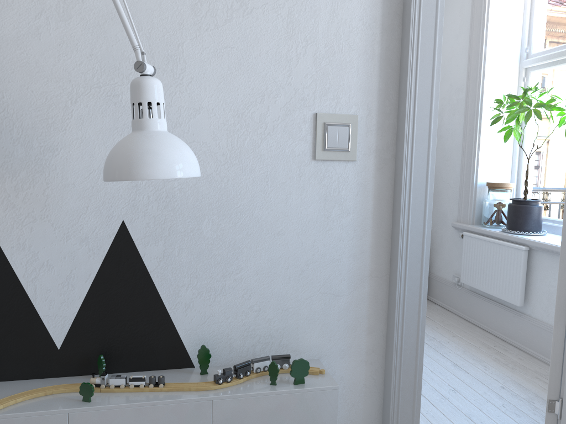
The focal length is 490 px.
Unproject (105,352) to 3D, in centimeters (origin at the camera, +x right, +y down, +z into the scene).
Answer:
(-47, 36, 130)

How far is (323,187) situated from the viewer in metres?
1.38

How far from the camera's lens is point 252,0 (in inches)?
50.4

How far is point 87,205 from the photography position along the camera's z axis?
1.24m

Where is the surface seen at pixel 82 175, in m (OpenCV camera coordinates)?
(-0.50, -0.10, 1.23)

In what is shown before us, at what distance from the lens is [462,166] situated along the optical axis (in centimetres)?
390

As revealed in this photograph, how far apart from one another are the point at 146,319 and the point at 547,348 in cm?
269

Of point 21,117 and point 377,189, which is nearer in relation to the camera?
point 21,117

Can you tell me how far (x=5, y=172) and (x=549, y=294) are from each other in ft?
9.94

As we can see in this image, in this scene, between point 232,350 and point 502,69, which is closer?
point 232,350

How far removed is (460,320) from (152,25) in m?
3.36

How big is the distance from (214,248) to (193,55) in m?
0.51

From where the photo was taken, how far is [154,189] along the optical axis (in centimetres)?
128

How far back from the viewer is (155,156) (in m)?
0.95

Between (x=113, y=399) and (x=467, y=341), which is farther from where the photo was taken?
(x=467, y=341)

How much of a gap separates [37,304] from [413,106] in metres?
1.13

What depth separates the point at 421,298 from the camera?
1440 millimetres

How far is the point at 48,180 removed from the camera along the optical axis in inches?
47.9

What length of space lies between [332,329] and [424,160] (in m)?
0.56

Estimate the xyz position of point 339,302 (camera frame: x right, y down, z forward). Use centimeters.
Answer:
(17, 25, 144)

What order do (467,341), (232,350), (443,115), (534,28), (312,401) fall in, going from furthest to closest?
(443,115)
(534,28)
(467,341)
(232,350)
(312,401)

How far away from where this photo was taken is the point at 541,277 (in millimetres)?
3102

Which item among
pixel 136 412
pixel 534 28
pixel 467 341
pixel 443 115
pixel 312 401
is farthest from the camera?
pixel 443 115
